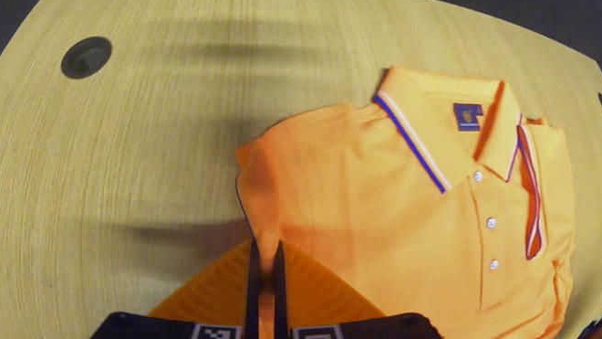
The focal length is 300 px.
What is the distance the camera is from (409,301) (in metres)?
0.188

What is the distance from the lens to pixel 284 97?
22.4 cm

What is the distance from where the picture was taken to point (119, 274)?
0.548 feet

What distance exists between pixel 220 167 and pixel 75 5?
0.299m

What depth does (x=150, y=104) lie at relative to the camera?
204 mm

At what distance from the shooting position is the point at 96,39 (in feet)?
0.691

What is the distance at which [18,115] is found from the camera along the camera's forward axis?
0.580ft

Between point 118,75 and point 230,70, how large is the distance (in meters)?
0.103

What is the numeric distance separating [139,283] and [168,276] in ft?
0.078

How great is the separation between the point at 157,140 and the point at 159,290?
4.95 inches

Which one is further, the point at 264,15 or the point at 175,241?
the point at 264,15

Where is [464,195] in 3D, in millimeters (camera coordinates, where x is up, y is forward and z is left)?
(-29, 220, -139)

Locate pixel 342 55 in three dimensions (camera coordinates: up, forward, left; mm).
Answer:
(116, 246, -40)

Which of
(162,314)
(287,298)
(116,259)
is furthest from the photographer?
(116,259)

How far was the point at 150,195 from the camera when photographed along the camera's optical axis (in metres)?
0.187

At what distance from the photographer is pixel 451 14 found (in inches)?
11.62

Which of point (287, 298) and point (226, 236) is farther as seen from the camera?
point (226, 236)

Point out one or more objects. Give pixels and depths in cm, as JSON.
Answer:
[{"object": "orange polo shirt", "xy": [437, 228], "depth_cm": 20.4}, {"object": "wooden tabletop", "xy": [108, 174], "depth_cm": 18.4}]
